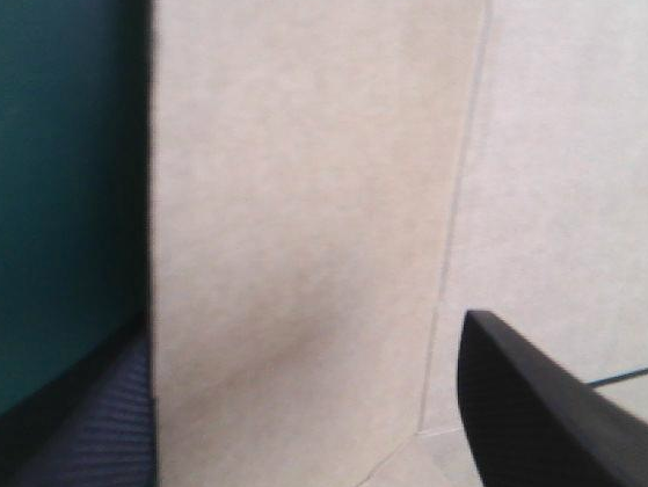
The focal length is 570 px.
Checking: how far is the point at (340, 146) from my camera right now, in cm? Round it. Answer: 13
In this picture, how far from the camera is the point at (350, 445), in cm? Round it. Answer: 17
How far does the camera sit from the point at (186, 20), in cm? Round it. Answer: 9
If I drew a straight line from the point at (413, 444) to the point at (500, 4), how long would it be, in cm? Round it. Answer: 14
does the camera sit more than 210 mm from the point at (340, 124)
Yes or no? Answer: no
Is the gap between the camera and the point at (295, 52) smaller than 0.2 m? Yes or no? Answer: yes
